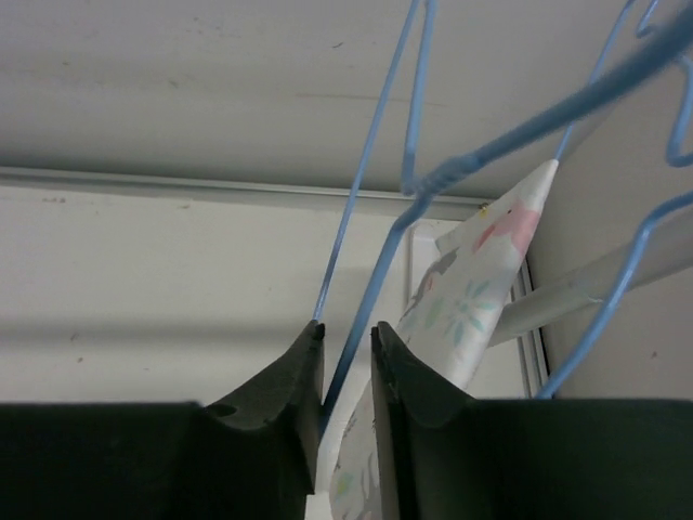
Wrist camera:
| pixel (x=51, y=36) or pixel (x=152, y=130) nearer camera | pixel (x=51, y=36) |
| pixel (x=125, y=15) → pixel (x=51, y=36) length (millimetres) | 77 |
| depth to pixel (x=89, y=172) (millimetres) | 554 |
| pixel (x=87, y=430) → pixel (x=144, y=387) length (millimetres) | 497 |
